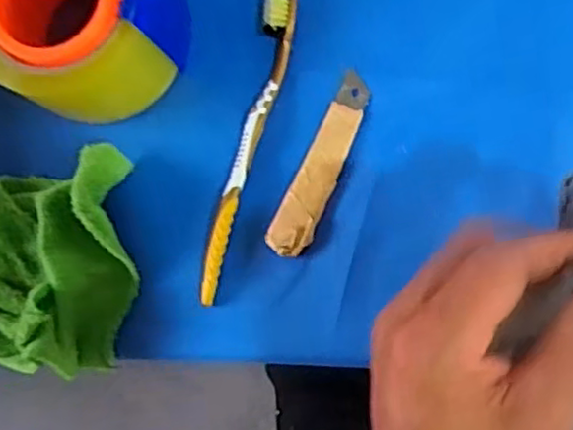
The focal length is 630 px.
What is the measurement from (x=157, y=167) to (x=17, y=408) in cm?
89.9

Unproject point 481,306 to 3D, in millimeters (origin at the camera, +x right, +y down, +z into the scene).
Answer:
(64, 30, 200)

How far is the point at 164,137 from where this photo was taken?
1.362ft

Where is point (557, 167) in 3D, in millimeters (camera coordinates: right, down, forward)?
(149, -28, 335)

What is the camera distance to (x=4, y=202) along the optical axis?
1.350ft

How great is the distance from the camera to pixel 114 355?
390 millimetres

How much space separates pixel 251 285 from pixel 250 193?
52 millimetres

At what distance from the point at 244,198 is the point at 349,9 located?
0.411ft

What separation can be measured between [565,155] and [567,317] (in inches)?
6.34

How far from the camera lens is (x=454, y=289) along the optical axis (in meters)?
0.20

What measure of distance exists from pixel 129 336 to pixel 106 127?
12.1 cm

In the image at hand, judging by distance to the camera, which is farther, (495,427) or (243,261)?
(243,261)

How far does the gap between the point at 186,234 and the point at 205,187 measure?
0.03 m

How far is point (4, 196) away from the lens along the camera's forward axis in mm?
412

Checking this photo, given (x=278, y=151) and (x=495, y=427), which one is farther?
(x=278, y=151)

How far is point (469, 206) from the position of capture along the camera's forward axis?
0.35 meters

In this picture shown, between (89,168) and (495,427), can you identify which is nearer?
(495,427)

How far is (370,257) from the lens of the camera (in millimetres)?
359

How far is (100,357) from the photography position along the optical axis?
0.39 m

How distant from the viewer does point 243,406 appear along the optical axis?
0.98 m

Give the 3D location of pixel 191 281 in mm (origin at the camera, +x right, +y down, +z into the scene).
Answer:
(-52, 40, 385)
